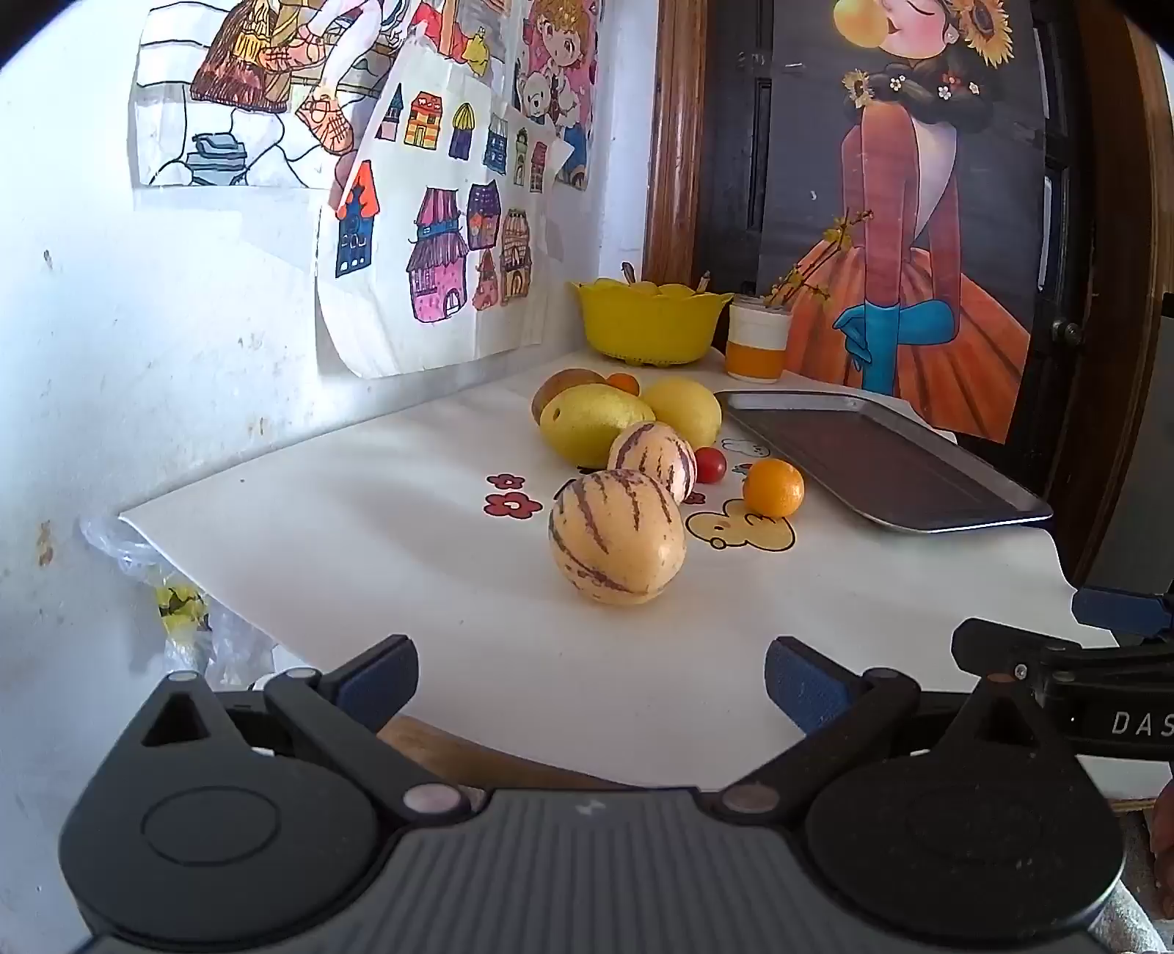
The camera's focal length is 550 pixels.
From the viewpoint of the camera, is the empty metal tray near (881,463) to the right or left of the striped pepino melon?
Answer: right
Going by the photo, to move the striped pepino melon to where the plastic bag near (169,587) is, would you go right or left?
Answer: left
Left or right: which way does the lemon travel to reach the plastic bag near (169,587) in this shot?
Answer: left
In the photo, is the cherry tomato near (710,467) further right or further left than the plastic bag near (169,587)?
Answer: right
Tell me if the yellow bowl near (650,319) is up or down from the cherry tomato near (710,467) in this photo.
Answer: up
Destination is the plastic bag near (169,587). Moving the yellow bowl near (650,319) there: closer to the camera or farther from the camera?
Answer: closer
